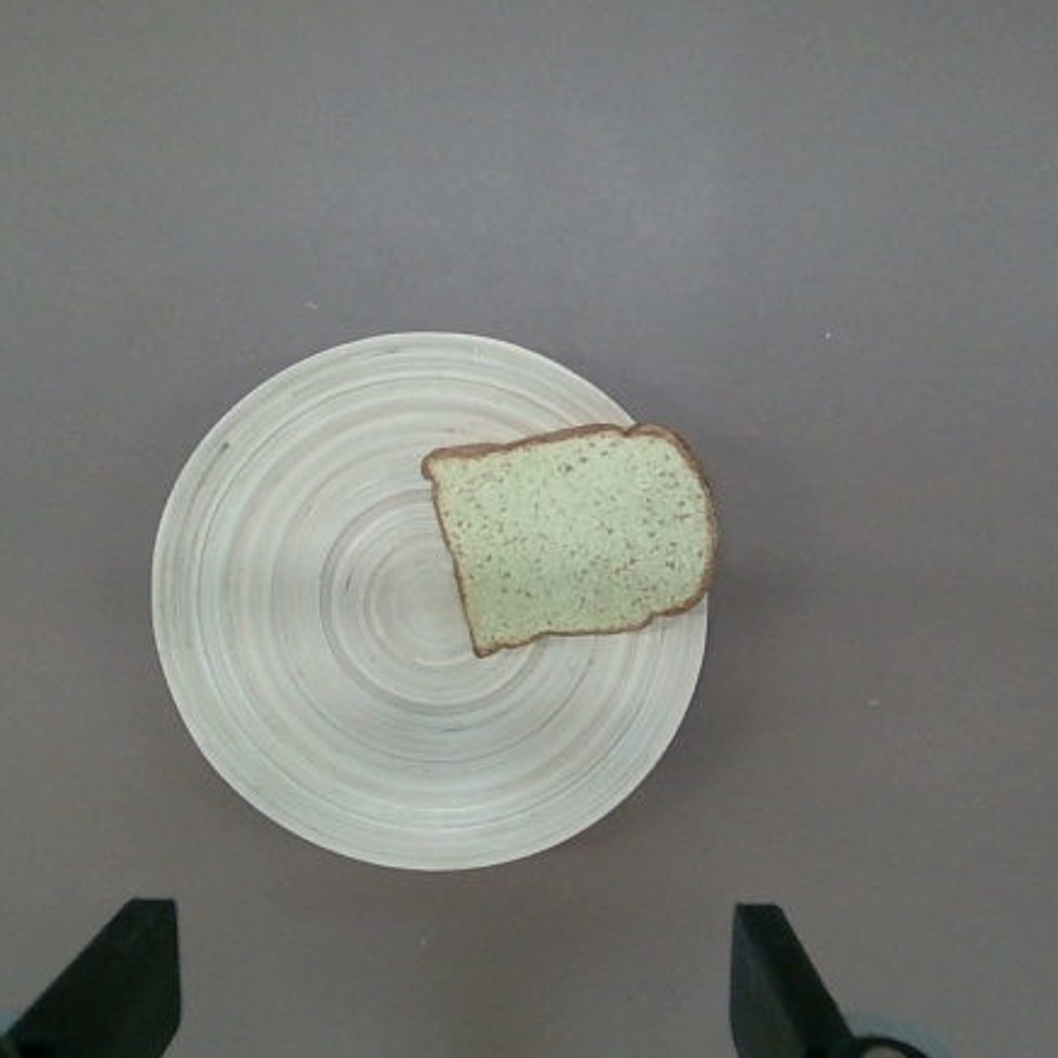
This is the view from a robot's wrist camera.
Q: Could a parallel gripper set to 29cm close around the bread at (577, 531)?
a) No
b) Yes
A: b) Yes
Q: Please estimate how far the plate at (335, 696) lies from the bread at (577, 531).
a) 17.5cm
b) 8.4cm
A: a) 17.5cm
